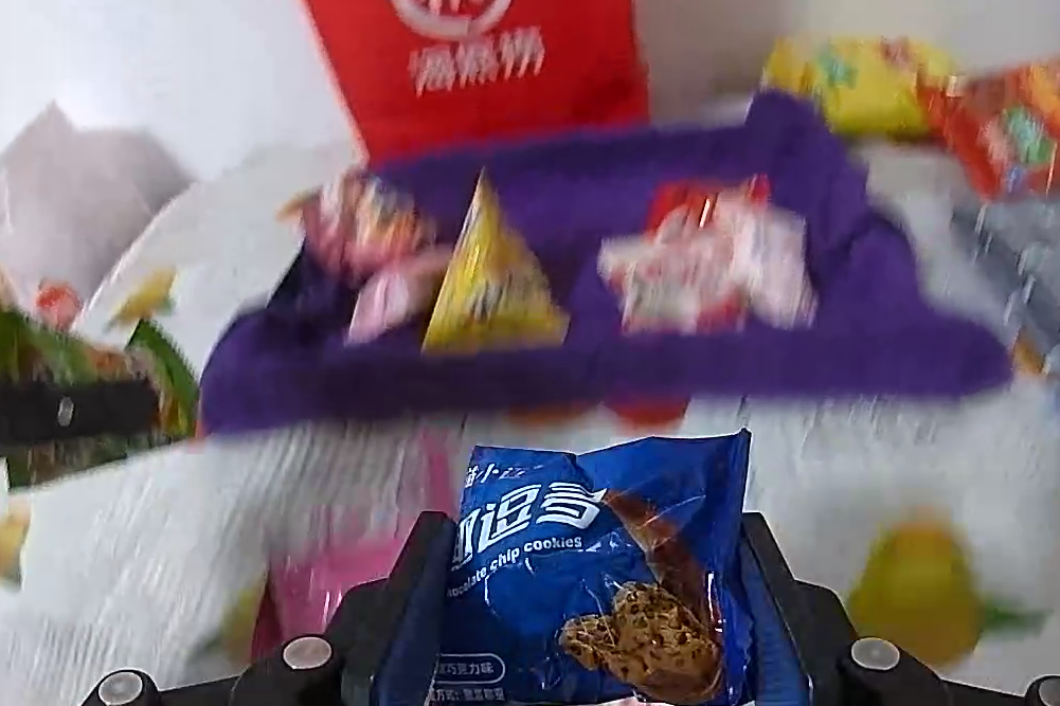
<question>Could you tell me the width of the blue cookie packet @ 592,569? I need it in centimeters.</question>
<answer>5cm</answer>
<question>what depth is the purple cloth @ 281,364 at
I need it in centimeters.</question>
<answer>29cm</answer>
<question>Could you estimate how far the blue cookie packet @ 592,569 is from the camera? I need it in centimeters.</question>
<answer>10cm</answer>
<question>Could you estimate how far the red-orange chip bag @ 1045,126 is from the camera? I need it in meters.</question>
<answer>0.34m</answer>
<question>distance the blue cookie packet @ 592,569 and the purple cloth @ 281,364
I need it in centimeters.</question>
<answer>24cm</answer>
